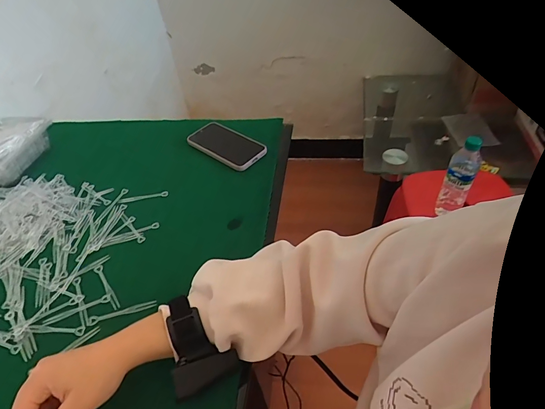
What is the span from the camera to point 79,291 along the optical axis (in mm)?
499

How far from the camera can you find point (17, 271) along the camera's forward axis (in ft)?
1.754

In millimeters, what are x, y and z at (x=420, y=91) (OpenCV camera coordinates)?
(529, -405, 1302)

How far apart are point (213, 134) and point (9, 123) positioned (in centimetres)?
43.6

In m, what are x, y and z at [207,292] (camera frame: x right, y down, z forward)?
(-0.070, 0.096, 0.393)

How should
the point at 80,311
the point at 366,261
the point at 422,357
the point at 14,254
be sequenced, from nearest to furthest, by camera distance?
the point at 422,357 < the point at 366,261 < the point at 80,311 < the point at 14,254

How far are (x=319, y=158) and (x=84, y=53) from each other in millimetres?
1073

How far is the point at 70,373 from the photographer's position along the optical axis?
34.5cm

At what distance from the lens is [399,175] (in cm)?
110.2

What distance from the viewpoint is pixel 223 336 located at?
0.380 m

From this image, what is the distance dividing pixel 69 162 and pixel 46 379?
1.578 ft

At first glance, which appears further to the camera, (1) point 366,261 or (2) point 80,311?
(2) point 80,311

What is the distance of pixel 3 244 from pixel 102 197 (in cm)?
15.9

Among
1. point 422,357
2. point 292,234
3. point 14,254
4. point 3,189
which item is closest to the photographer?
point 422,357

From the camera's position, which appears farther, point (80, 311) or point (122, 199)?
point (122, 199)

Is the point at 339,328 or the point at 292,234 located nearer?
the point at 339,328

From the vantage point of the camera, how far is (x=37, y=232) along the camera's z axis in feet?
1.899

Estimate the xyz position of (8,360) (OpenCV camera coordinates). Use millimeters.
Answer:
(-320, 189, 441)

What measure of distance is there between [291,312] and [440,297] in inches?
6.38

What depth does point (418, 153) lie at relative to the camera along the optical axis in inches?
43.69

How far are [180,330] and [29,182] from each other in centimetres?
47.5

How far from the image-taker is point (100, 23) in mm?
1133

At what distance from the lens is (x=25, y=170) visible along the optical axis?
69.1cm
